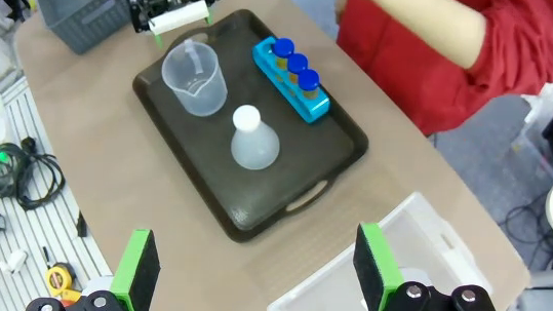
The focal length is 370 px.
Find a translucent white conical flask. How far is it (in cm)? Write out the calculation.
Position in the image: (255, 141)
Opposite edges: (233, 137), (277, 137)
Size in pixels = 277 - 233 = 44 px
True size ~ 7.1 cm
Distance from the camera = focal length * true size / size in pixels = 370 * 7.1 / 44 = 59.7 cm
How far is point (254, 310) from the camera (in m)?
0.56
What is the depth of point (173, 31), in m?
0.78
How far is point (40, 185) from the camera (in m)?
0.83
